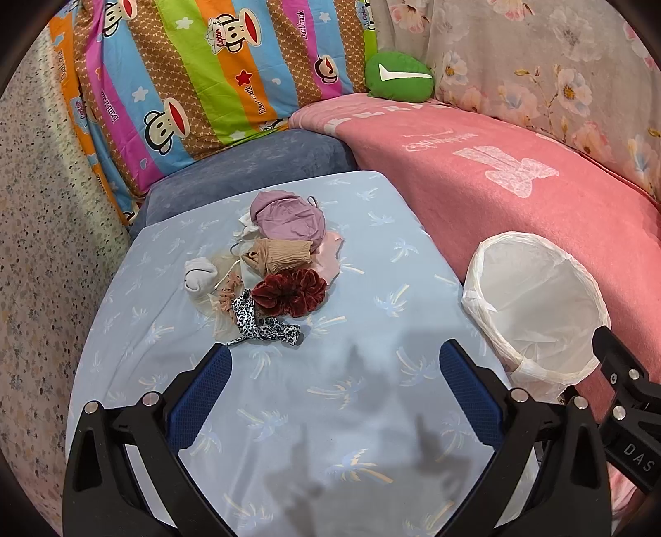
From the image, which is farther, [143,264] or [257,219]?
[143,264]

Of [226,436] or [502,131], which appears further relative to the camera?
[502,131]

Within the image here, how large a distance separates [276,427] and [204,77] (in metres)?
1.069

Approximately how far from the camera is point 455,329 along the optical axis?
26.4 cm

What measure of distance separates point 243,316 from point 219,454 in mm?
159

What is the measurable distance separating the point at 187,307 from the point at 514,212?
0.566m

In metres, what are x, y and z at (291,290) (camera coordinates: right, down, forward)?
(-0.053, 0.024, 0.294)

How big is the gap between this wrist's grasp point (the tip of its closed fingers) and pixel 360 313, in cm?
17.3

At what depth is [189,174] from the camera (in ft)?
2.626

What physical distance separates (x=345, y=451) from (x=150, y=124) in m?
1.097

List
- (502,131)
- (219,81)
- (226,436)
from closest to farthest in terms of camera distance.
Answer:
(226,436) < (502,131) < (219,81)

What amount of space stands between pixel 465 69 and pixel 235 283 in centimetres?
122.2

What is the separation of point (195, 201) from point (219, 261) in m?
0.398

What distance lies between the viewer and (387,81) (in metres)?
0.980

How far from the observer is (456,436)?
0.599 ft

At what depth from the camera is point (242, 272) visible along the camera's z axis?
32.2 cm

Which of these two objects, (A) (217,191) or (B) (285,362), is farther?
(A) (217,191)

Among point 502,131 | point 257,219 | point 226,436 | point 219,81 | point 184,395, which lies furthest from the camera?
point 219,81

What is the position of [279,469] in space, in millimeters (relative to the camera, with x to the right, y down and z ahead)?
(-53, 187, 180)

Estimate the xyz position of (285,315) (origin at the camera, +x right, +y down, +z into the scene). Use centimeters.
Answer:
(-6.4, 5.7, 31.2)

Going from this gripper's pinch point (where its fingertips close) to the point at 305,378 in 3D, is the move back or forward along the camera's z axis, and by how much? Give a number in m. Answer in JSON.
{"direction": "forward", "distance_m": 0.117}

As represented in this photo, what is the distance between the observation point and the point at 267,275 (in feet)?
0.949

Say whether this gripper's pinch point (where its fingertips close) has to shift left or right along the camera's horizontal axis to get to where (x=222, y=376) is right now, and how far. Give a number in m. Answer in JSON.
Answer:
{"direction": "left", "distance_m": 0.049}

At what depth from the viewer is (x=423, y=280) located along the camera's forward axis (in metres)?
0.323

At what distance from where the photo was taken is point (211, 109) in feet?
2.502

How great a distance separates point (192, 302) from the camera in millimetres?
342

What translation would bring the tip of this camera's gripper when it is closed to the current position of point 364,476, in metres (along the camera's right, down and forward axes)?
(0.026, 0.150, 0.040)
